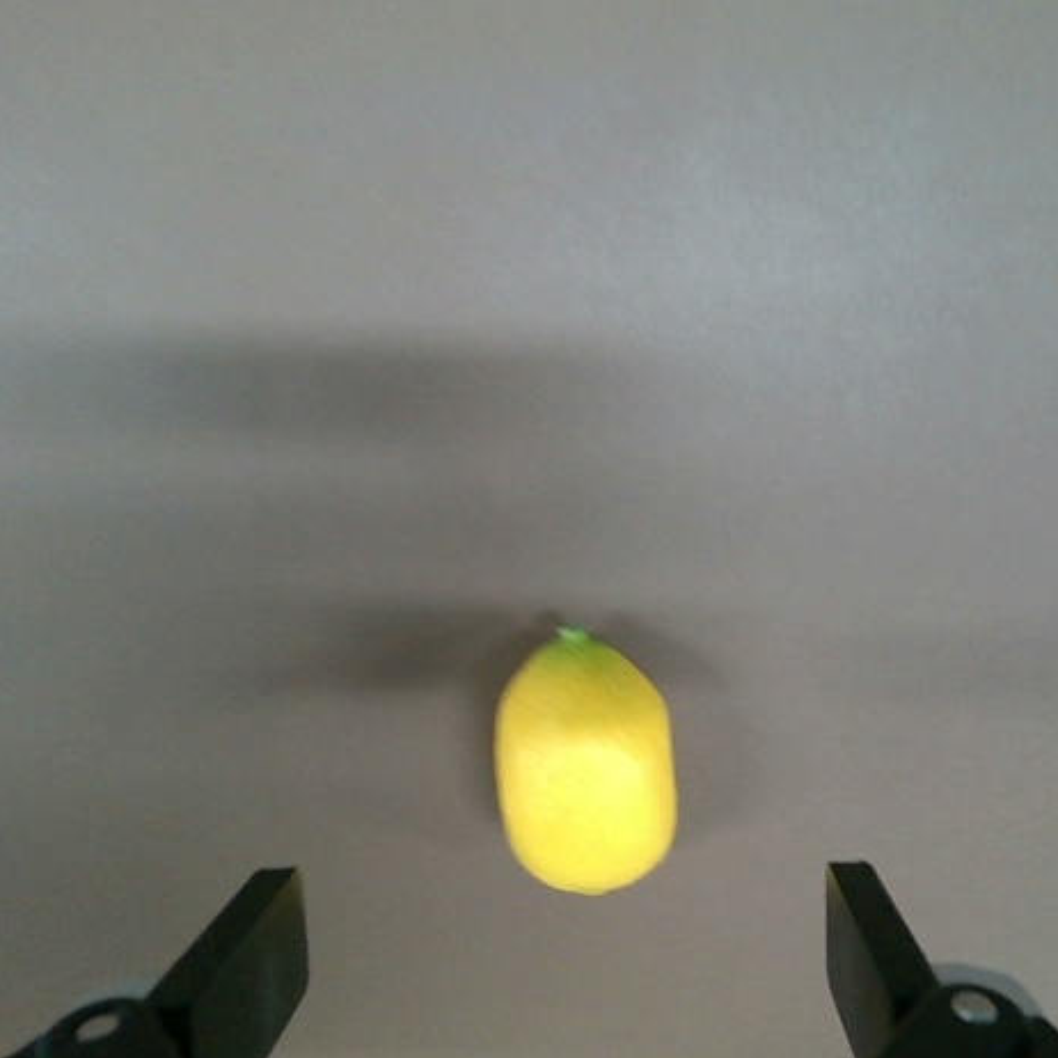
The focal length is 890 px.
Give the depth of the lemon relative to the camera. Measure in cm. Roughly is fine. Just the number.
27
teleop here, will the lemon fit between the pads at 3 cm open? Reply YES or NO.
NO
Please estimate the real-world length of the lemon, taking its longest visible dimension. Measure in cm. Roughly is fine. Just the number.
9
